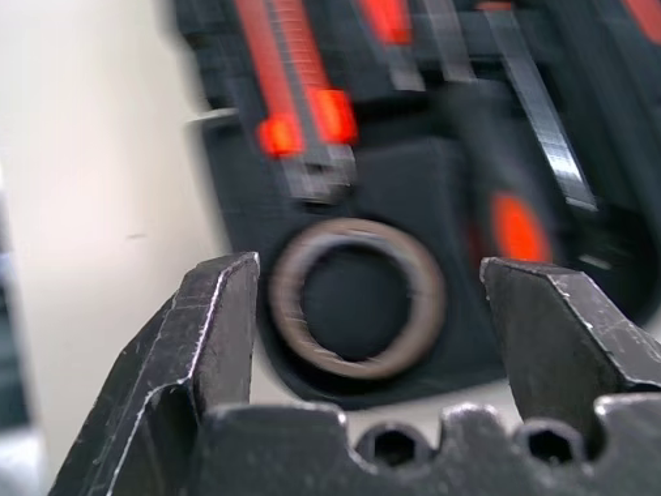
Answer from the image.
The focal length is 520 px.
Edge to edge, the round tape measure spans 5.5 cm.
